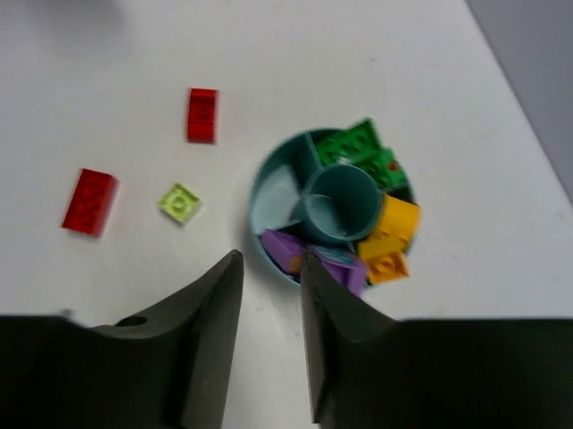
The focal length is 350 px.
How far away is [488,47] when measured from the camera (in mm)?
480

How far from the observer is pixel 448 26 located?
47.8 centimetres

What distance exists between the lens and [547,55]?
1.358ft

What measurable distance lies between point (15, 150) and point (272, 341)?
0.34 meters

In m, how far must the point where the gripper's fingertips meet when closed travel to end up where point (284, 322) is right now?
0.24

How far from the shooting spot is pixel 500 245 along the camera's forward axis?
0.42 m

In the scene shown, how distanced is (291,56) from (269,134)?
0.11 meters

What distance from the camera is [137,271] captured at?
36.1cm

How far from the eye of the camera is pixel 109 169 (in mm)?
377

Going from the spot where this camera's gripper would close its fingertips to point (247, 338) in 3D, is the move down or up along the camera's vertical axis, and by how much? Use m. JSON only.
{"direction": "down", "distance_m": 0.106}

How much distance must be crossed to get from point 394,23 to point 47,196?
473mm

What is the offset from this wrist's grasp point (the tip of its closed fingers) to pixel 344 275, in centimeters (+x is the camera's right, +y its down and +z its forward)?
(4.9, 2.5, 11.1)

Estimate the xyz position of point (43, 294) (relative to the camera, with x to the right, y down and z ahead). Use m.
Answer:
(-0.241, 0.074, 0.344)

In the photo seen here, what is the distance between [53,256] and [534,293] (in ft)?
1.78

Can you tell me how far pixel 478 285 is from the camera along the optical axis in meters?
0.41

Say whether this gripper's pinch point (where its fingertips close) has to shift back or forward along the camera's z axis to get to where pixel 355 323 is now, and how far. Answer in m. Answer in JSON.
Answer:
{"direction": "back", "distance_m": 0.074}

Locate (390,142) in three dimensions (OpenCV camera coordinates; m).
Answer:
(0.128, -0.095, 0.430)

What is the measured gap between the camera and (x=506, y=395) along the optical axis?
3.0 centimetres

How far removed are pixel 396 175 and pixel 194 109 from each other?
22.6 cm

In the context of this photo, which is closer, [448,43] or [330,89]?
[330,89]

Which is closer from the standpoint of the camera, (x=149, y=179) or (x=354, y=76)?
(x=149, y=179)

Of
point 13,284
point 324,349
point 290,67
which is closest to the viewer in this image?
point 324,349

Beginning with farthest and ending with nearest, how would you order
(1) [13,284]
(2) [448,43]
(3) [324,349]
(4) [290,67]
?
(2) [448,43]
(4) [290,67]
(1) [13,284]
(3) [324,349]

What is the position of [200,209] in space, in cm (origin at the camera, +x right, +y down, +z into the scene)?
(-9.3, -1.1, 38.2)

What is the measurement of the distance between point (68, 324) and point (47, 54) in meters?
0.48

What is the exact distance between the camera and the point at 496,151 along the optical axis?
449 mm
